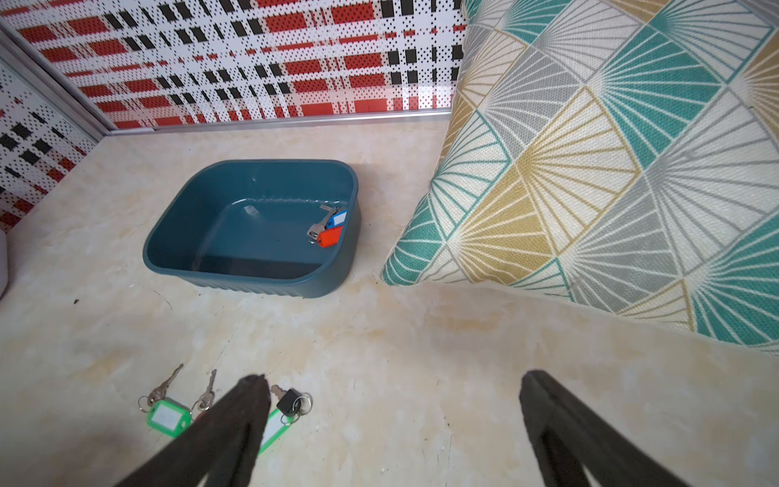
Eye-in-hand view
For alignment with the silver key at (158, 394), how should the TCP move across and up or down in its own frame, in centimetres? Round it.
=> left by 25 centimetres, down by 18 centimetres
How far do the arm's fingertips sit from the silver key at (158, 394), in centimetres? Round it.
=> 33 centimetres
